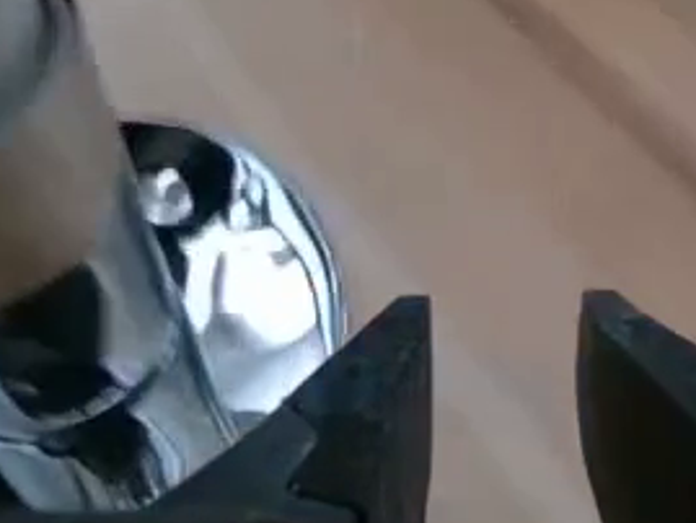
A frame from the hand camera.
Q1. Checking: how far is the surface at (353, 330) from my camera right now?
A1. The depth is 6.4 in.

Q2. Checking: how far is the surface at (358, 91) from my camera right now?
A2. The depth is 7.8 in.

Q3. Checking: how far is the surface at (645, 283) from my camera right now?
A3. The depth is 6.5 in.

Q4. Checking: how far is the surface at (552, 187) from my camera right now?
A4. The depth is 7.1 in.

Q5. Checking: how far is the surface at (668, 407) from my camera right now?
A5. The depth is 2.8 in.

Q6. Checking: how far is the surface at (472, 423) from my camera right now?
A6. The depth is 5.9 in.

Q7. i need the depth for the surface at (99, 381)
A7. 5.6 in, roughly.

